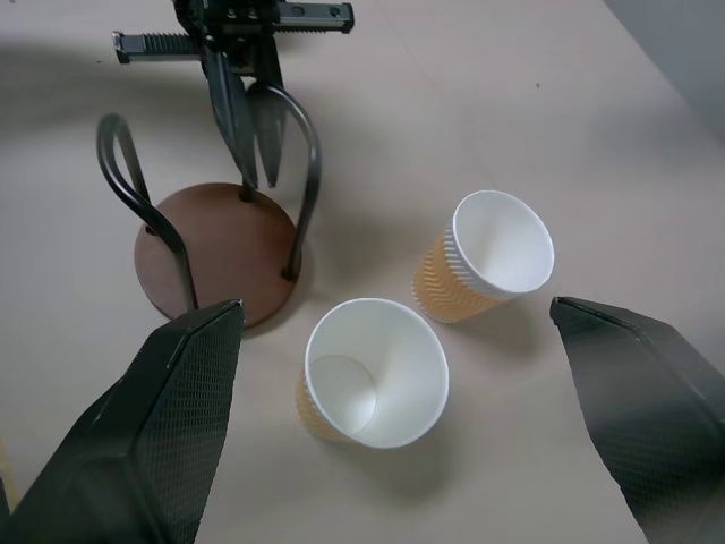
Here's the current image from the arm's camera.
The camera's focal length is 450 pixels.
Prompt: Work out which of the point at (600, 320) and the point at (509, 241) is closer to the camera.
Response: Looking at the point at (600, 320) and the point at (509, 241), the camera sits closer to the point at (600, 320).

Prompt: I want to know how far the point at (341, 212) is from the camera.
Response: The distance from the camera to the point at (341, 212) comes out to 346 mm.

Prompt: In this picture, how far from the camera is the point at (340, 258)?
Response: The point at (340, 258) sits 329 mm from the camera.

Prompt: Tell me the distance from the viewpoint to the point at (410, 507).
Response: Seen from the camera, the point at (410, 507) lies at a depth of 272 mm.

